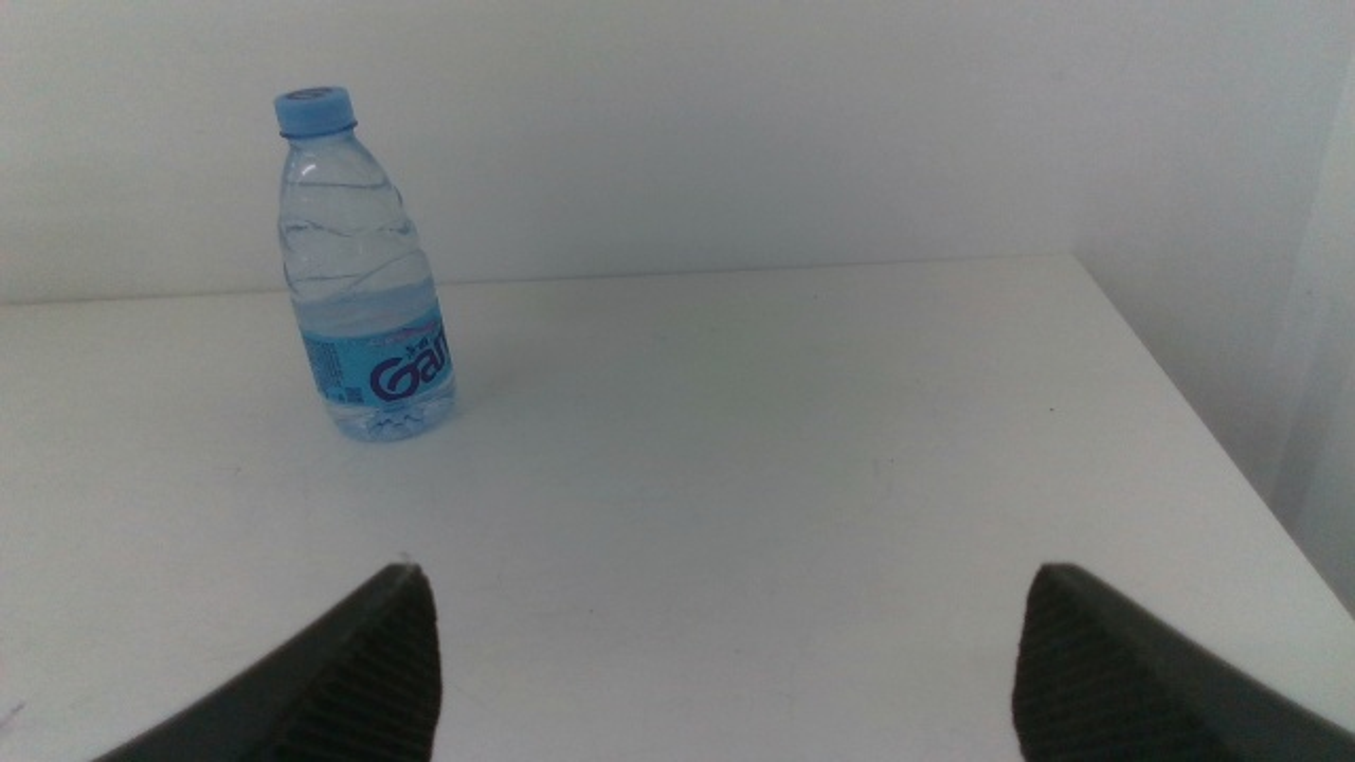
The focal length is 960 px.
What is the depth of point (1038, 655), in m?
0.112
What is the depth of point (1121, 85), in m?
0.576
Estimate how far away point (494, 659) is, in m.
0.350
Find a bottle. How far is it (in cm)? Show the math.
Location: (354, 263)
Endpoints: (312, 89), (399, 438)
Size in pixels = √((399 - 312)² + (438 - 89)²) = 360 px
Actual size ≈ 16.9 cm
Depth = focal length · actual size / size in pixels = 960 · 16.9 / 360 = 45.1 cm
